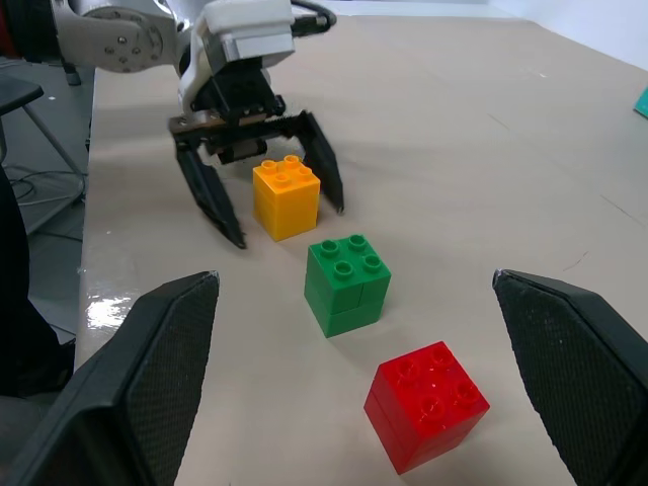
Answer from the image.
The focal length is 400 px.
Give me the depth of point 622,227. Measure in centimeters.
Estimated at 29 cm.
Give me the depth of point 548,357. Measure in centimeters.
Estimated at 8 cm.
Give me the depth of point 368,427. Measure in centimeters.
Estimated at 17 cm.
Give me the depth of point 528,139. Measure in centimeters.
Estimated at 38 cm.
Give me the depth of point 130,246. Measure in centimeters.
Estimated at 24 cm.
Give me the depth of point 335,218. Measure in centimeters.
Estimated at 27 cm.
